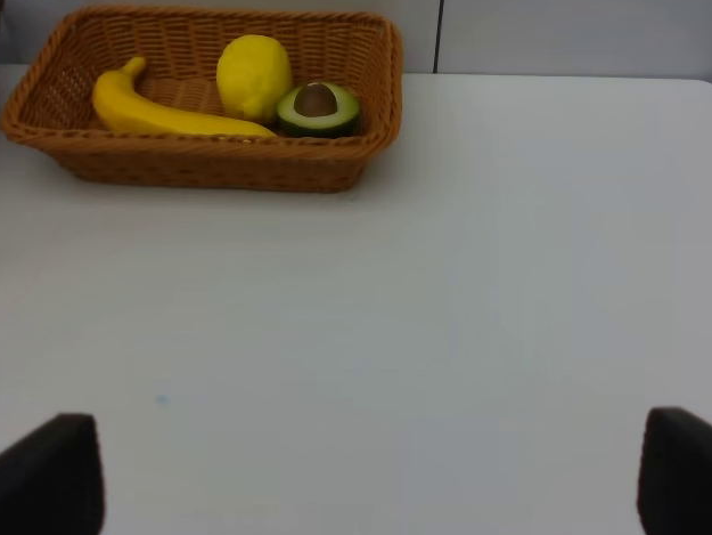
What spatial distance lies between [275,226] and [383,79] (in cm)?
15.4

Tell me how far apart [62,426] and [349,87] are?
0.572 meters

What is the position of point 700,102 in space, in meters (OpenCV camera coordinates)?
(0.317, -0.152, 0.643)

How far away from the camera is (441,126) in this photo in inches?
24.26

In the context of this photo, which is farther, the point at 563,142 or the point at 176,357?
the point at 563,142

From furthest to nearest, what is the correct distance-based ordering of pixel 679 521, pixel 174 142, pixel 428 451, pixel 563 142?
pixel 563 142, pixel 174 142, pixel 428 451, pixel 679 521

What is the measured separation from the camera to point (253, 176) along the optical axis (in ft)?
1.731

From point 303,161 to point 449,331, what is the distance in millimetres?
158

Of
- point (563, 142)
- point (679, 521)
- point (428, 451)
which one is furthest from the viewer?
point (563, 142)

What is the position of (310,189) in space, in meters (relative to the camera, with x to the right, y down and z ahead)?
(-0.036, -0.061, 0.544)

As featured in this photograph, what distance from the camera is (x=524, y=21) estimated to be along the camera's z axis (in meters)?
0.633

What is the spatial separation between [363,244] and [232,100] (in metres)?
0.164

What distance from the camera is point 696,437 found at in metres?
0.104

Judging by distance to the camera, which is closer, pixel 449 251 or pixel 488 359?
pixel 488 359

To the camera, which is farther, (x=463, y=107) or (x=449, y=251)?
(x=463, y=107)

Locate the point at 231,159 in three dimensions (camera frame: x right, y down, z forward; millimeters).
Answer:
(-91, -79, 505)

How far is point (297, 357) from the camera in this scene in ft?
1.442

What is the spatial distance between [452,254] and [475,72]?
249 millimetres

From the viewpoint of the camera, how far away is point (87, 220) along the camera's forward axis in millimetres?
527

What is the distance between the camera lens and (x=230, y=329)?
455 millimetres

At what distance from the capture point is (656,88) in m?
0.658

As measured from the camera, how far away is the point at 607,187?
55.7 centimetres

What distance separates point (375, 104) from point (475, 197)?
0.373 ft
